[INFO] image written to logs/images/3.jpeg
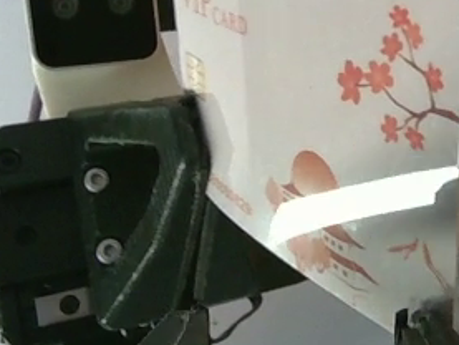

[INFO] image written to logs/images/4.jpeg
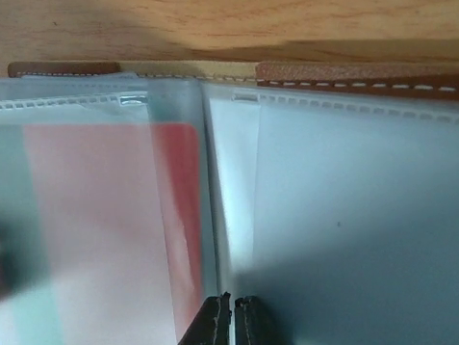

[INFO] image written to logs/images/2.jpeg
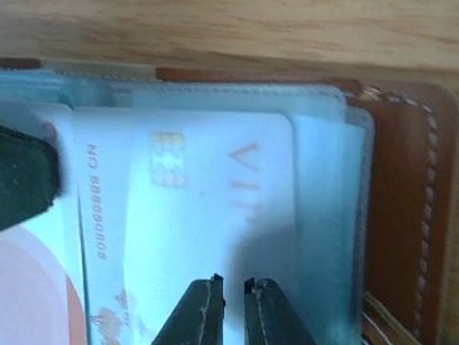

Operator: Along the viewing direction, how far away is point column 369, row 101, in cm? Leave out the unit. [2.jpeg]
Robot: 8.4
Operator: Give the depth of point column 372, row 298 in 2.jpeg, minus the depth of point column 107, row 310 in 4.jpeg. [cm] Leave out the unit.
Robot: -2.5
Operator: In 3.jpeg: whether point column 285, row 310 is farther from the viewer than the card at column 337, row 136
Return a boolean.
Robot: true
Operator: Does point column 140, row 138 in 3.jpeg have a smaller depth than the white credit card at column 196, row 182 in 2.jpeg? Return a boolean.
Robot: false
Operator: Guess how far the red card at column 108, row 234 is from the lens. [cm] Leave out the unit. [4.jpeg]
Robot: 10.9
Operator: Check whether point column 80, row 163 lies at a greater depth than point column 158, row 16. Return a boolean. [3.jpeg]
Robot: false
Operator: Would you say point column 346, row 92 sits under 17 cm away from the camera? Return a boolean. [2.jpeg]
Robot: true
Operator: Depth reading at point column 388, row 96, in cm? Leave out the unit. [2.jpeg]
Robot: 8.2
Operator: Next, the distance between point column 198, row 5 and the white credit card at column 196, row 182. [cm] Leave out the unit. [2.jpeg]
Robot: 3.5
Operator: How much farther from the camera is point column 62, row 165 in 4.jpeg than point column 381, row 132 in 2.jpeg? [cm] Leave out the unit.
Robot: 2.3
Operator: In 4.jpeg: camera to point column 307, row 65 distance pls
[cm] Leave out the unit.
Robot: 6.6
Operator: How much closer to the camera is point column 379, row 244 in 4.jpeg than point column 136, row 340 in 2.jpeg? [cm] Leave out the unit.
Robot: 5.4
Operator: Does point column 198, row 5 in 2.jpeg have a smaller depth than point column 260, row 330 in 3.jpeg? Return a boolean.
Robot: true
